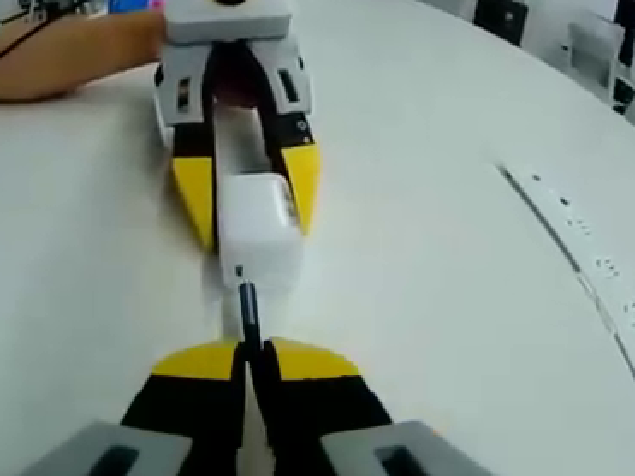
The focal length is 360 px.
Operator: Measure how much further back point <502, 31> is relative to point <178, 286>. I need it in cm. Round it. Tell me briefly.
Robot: By about 191 centimetres.
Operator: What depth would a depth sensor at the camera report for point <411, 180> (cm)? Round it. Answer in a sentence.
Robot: The camera is 26 centimetres from point <411, 180>.
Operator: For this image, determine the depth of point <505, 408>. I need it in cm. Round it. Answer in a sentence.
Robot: I'd say 14 centimetres.
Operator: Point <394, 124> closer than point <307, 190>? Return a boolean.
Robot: False
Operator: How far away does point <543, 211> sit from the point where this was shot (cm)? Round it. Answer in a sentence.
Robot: I'd say 25 centimetres.
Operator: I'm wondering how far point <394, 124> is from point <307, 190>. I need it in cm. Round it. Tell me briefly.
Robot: Somewhere around 18 centimetres.
